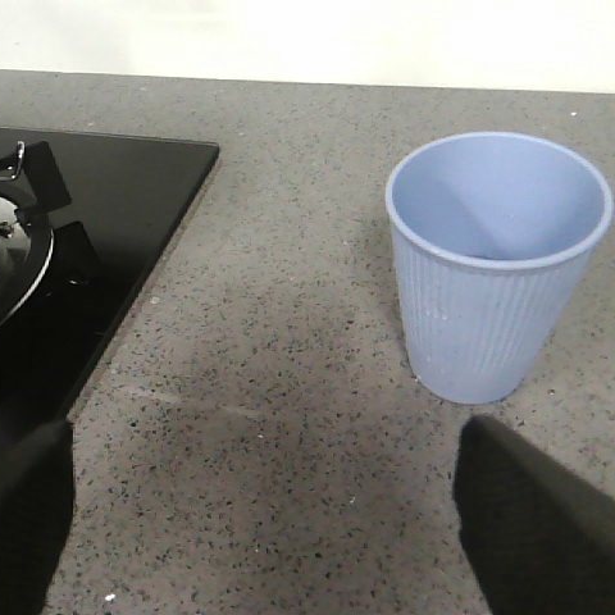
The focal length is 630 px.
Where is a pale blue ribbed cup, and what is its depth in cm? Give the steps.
Pixel: (500, 214)
Opposite edges: (410, 362), (535, 137)
Apparent size = sqrt((535 - 410)^2 + (362 - 137)^2) = 257 px
Real size ≈ 11.4 cm
Depth = focal length * real size / apparent size = 630 * 11.4 / 257 = 27.9 cm
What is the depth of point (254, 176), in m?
0.451
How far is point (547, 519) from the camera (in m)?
0.085
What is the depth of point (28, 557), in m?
0.090
